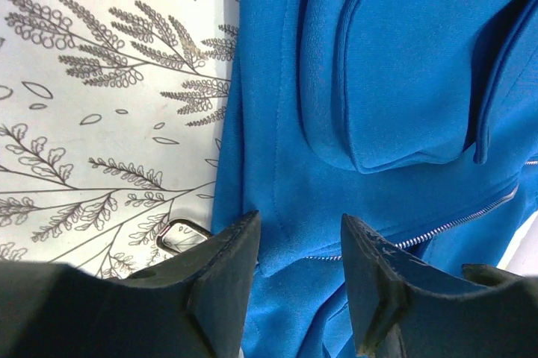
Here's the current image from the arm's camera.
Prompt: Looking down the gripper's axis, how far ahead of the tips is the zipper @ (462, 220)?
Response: approximately 0.037 m

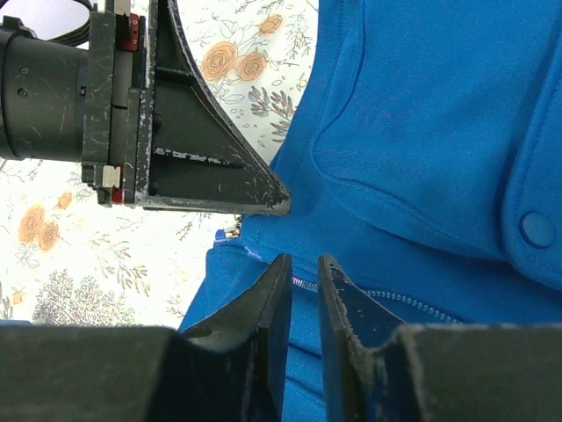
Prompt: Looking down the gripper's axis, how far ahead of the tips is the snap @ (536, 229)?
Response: approximately 0.010 m

